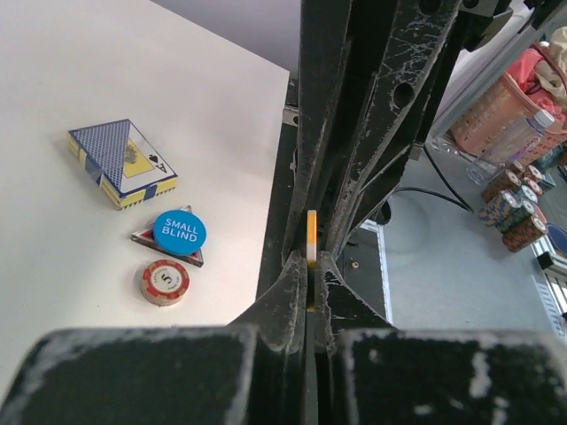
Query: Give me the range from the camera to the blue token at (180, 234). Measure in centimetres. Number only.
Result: 36.8
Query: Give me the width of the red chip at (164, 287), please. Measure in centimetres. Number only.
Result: 3.9
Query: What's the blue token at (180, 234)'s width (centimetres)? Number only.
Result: 4.9
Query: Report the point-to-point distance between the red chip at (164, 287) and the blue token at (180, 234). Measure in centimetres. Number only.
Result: 5.8
